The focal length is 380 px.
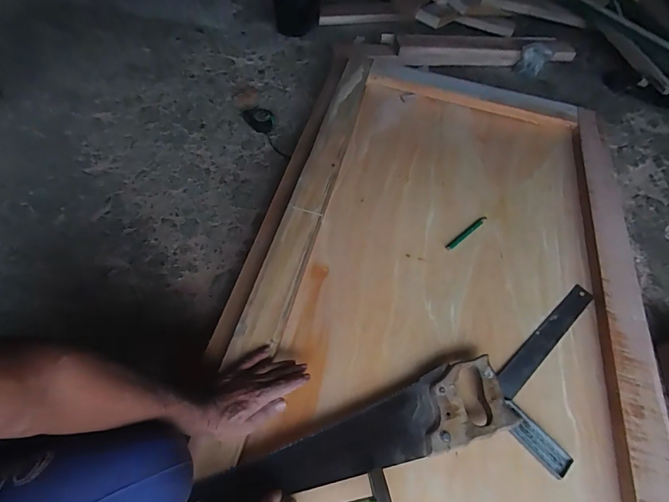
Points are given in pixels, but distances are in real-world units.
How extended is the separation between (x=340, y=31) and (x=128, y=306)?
3.836 feet

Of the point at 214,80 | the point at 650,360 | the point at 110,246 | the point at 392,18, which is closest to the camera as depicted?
the point at 650,360

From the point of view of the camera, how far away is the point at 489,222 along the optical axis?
864 millimetres

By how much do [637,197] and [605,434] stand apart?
74.2 centimetres

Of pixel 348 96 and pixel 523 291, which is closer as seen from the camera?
pixel 523 291

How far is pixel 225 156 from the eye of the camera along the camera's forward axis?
0.985 m

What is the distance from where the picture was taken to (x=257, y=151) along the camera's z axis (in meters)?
1.014

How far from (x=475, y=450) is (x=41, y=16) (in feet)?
5.783

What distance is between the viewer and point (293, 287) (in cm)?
70.4

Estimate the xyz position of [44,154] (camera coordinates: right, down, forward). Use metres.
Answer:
(-0.698, -0.231, 0.917)

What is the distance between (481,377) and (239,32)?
1.267 m

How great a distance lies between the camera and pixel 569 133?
1.045m

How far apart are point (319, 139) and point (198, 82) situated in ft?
1.585

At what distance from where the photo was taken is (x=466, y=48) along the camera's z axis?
4.085 feet

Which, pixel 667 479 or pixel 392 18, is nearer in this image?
pixel 667 479

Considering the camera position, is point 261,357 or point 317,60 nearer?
point 261,357

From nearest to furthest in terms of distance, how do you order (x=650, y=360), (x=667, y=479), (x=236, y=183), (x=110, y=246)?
(x=667, y=479) < (x=650, y=360) < (x=110, y=246) < (x=236, y=183)

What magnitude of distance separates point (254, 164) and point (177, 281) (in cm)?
37.8

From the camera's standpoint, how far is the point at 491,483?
58.2cm

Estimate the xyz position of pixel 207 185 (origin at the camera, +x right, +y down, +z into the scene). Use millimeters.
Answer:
(-310, -160, 927)

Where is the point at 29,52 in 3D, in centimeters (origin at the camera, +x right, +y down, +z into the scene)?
(-90.5, -58.8, 113.0)

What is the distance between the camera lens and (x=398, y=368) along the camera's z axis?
0.659 meters

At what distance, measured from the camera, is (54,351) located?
1.133 ft
